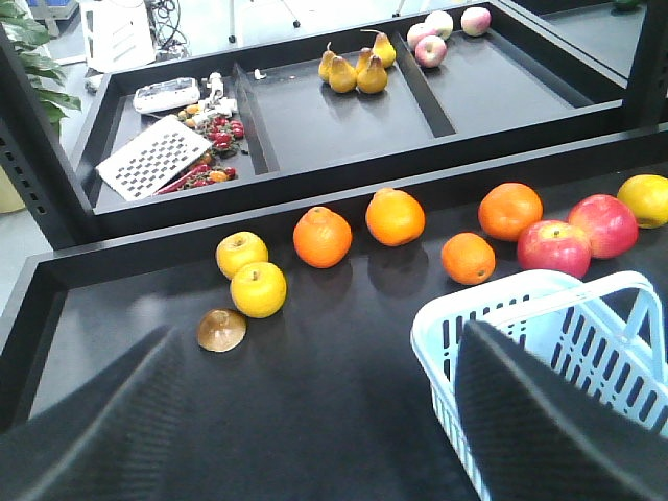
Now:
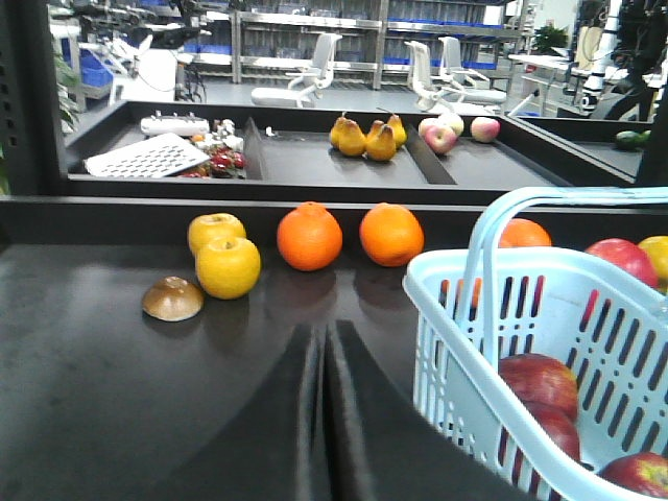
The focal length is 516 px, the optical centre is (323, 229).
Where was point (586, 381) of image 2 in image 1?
[569, 370]
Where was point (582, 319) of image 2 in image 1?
[564, 324]
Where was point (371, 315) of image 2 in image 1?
[388, 308]
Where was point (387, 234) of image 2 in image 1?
[392, 224]
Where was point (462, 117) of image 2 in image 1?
[451, 12]
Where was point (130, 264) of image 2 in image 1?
[174, 291]
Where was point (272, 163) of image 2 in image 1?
[269, 122]
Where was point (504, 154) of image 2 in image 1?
[498, 51]
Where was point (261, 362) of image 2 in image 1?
[306, 383]
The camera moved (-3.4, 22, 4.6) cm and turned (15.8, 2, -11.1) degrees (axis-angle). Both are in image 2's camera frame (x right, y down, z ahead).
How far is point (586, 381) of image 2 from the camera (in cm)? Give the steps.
Same point in image 1: (569, 370)
Lens distortion: small
With the camera's turn undone = (569, 370) rotated by (-15.8, -2, 11.1) degrees = (529, 587)
Shift in y = 587 - 381 = 206 px
Pixels from centre = 587 - 229 = 358 px
Depth = (focal length * move down - pixels from centre * move ahead) / shift = (516 * 22 - 358 * 4.6) / 206 = (11352 - 1646.8) / 206 = 9705.2 / 206 = 47.1 cm
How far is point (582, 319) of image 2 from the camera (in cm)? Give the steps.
Same point in image 1: (564, 324)
Lens distortion: small
With the camera's turn undone = (564, 324) rotated by (-15.8, -2, 11.1) degrees = (528, 529)
Shift in y = 529 - 319 = 210 px
Pixels from centre = 529 - 229 = 300 px
Depth = (focal length * move down - pixels from centre * move ahead) / shift = (516 * 22 - 300 * 4.6) / 210 = (11352 - 1380) / 210 = 9972 / 210 = 47.5 cm
